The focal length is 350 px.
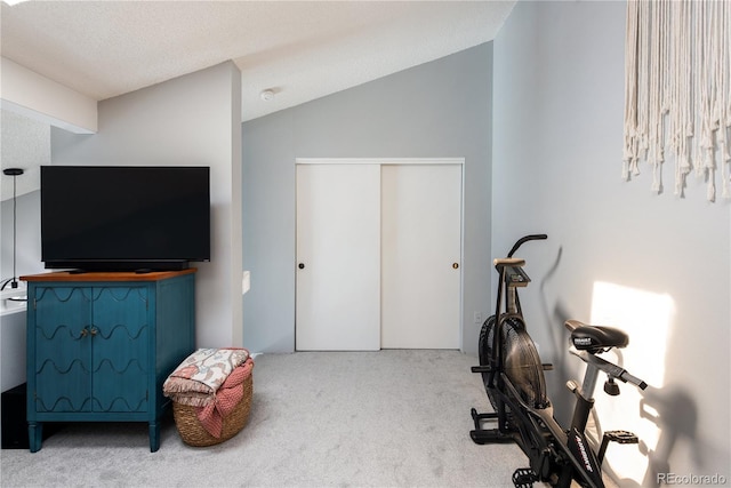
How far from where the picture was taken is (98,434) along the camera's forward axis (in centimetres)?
207

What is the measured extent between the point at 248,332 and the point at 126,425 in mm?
1419

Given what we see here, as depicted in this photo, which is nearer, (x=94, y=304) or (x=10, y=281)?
(x=94, y=304)

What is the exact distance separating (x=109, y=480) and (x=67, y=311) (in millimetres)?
894

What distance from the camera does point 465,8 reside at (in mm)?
2682

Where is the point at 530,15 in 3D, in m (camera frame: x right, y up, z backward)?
(1.21, 1.67, -2.54)

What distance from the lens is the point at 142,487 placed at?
64.9 inches

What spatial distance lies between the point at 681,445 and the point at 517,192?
75.1 inches

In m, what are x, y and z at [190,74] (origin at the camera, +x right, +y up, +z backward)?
(-1.20, 1.16, -2.38)

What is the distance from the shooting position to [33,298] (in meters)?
1.89

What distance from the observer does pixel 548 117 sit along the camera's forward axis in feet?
7.42

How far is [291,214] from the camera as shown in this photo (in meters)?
3.50

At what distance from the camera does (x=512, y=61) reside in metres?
2.91

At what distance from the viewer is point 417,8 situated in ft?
8.16

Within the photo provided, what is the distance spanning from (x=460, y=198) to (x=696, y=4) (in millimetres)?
2403

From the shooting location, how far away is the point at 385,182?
361 centimetres

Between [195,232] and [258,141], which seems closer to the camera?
[195,232]

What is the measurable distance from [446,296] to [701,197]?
2532 millimetres

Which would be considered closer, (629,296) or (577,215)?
(629,296)

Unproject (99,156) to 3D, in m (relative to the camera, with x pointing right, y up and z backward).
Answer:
(-1.80, 0.60, -2.36)

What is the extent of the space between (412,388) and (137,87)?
9.52 feet

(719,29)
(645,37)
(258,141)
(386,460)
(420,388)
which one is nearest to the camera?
(719,29)

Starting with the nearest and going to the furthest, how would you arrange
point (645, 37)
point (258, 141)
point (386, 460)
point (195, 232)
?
point (645, 37), point (386, 460), point (195, 232), point (258, 141)
